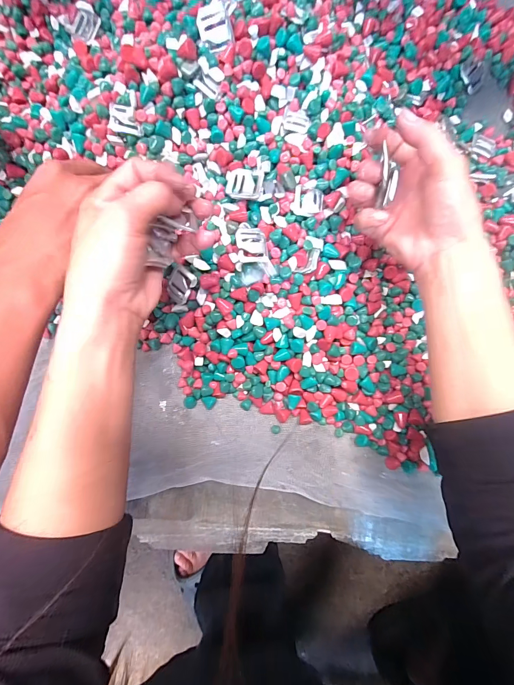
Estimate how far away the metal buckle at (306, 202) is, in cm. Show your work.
Opposite edges: (290, 204), (322, 204)
Actual size ≈ 3.2 cm
Size in pixels = 322 - 290 = 32 px
Focal length ≈ 320 px
Distance from the camera = focal length · actual size / size in pixels = 320 · 3.2 / 32 = 32.0 cm
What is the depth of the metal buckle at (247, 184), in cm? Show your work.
Opposite edges: (225, 186), (262, 186)
Actual size ≈ 3.6 cm
Size in pixels = 262 - 225 = 37 px
Distance from the camera = focal length · actual size / size in pixels = 320 · 3.6 / 37 = 31.1 cm
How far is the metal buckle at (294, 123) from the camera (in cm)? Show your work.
Opposite edges: (282, 123), (310, 123)
Actual size ≈ 2.9 cm
Size in pixels = 310 - 282 = 28 px
Distance from the camera = focal length · actual size / size in pixels = 320 · 2.9 / 28 = 33.1 cm
